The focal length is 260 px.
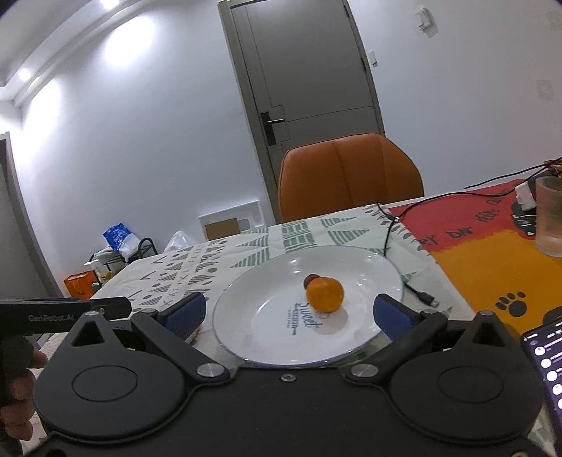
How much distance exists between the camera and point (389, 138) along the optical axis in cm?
160.2

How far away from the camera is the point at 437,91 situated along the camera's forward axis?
87.7 cm

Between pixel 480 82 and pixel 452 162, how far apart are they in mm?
428

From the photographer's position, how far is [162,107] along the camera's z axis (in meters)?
1.566

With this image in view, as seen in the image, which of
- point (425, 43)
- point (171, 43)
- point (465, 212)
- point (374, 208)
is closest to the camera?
point (465, 212)

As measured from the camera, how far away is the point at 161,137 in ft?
5.400

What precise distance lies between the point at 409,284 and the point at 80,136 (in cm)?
245.9

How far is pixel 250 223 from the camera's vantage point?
1.840m

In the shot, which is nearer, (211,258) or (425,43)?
(211,258)

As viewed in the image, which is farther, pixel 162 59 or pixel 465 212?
pixel 162 59

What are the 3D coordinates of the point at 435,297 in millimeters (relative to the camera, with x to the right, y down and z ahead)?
(160, 72, 249)

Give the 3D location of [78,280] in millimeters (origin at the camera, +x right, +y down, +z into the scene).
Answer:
(-1987, 453, 1858)

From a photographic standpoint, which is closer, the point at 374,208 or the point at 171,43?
the point at 374,208

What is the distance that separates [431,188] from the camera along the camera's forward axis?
123.0 centimetres

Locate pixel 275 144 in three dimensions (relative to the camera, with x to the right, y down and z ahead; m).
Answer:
(-0.089, -0.586, 1.685)

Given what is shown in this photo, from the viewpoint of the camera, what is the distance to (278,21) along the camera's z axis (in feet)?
4.520

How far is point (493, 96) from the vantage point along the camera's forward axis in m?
0.559

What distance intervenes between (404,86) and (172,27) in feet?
5.445

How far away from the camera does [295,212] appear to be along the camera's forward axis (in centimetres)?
76.8

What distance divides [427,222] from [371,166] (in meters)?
0.431

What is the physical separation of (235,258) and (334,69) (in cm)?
158.6

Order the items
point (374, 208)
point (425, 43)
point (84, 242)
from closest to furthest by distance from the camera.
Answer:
1. point (374, 208)
2. point (425, 43)
3. point (84, 242)

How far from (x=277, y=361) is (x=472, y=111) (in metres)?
1.004
